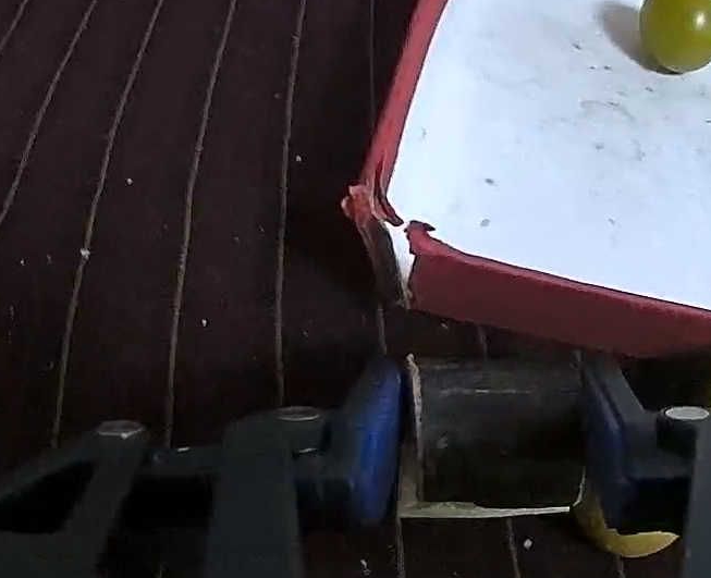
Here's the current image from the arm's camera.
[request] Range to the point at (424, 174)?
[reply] Depth: 8.7 inches.
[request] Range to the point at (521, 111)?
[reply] Depth: 9.7 inches.
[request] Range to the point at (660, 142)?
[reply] Depth: 9.8 inches.
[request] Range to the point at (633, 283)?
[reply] Depth: 8.3 inches.
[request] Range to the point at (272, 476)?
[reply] Depth: 3.5 inches.
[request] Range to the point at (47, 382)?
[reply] Depth: 6.8 inches.
